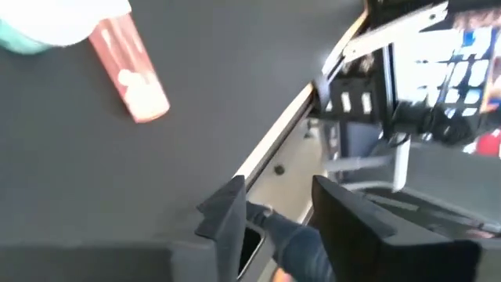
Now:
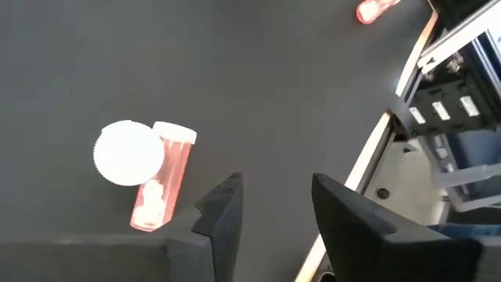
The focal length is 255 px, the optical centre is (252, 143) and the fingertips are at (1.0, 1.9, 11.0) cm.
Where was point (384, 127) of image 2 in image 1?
[305, 99]
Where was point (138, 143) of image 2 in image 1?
out of view
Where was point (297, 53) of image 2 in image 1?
out of view
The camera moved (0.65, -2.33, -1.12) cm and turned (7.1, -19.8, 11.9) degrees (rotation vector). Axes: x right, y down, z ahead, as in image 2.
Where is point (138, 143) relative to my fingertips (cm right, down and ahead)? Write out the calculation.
Same point in image 1: out of view, so can't triangulate
Depth by eye ≈ 10.0 cm
Right of the camera = (x - centre x) × depth / focal length = (138 - 252) × 10.0 / 255 = -4.5 cm
Down from the camera = (y - centre y) × depth / focal length = (143 - 143) × 10.0 / 255 = 0.0 cm
From the fingertips = (right, down, depth) - fingertips = (-4.5, 0.0, 10.0) - (1.0, 1.9, 11.0) = (-5.5, -1.9, -1.0) cm
Would closing now pinch that exact spot? no
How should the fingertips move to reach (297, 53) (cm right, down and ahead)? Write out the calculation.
Same point in image 1: out of view, so can't triangulate
Depth by eye ≈ 23.3 cm
Right of the camera = (x - centre x) × depth / focal length = (297 - 252) × 23.3 / 255 = 4.1 cm
Down from the camera = (y - centre y) × depth / focal length = (53 - 143) × 23.3 / 255 = -8.2 cm
From the fingertips = (right, down, depth) - fingertips = (4.1, -8.2, 23.3) - (1.0, 1.9, 11.0) = (3.1, -10.1, 12.3) cm
Would closing now pinch that exact spot? no
